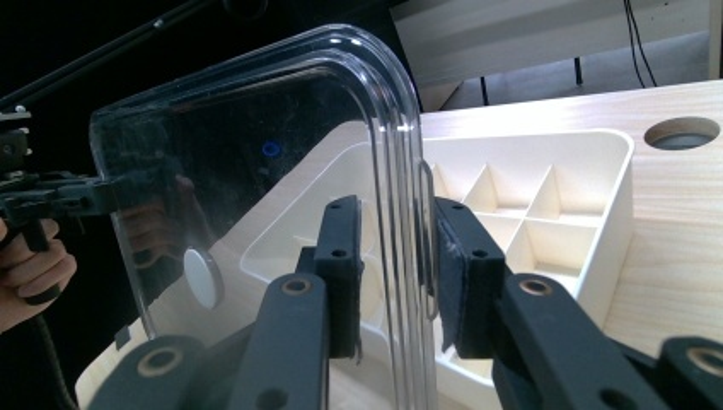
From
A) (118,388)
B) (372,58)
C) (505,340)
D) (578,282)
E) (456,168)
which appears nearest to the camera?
(118,388)

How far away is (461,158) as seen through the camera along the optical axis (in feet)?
1.15

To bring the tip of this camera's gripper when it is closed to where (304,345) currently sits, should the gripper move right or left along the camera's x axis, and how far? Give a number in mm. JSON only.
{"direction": "left", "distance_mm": 17}

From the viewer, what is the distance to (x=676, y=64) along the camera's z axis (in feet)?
4.37

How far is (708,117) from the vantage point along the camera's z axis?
322mm

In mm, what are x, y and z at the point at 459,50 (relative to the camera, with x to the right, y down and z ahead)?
(420, -655, 1572)

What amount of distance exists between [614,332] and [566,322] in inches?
8.55

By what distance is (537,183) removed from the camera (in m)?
0.32

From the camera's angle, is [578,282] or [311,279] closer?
[311,279]

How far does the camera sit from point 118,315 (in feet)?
4.11

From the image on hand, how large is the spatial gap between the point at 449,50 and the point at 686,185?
1477 millimetres

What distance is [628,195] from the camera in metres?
0.24

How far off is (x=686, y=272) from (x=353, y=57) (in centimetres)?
26.8

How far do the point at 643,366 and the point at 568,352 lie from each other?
0.056 ft

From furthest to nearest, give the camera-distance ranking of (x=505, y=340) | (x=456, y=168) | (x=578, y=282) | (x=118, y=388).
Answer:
(x=456, y=168)
(x=578, y=282)
(x=505, y=340)
(x=118, y=388)

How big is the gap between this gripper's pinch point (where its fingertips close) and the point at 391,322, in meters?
0.03

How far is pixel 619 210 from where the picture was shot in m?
0.23

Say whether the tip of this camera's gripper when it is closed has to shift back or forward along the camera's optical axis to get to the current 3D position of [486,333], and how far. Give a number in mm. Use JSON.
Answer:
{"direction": "back", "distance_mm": 35}

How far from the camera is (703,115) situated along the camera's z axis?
32.7 cm

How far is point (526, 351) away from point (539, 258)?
0.817 feet

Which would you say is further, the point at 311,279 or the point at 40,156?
the point at 40,156

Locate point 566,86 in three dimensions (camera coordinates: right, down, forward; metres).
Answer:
(0.943, -0.540, 1.686)

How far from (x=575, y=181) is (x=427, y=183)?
0.25 m

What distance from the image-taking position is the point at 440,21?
59.98 inches

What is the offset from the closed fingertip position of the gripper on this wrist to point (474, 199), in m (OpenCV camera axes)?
(0.091, -0.011, 0.212)

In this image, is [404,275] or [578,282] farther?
[578,282]

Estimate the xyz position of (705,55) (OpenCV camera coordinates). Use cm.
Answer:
(119.7, -51.8, 128.5)
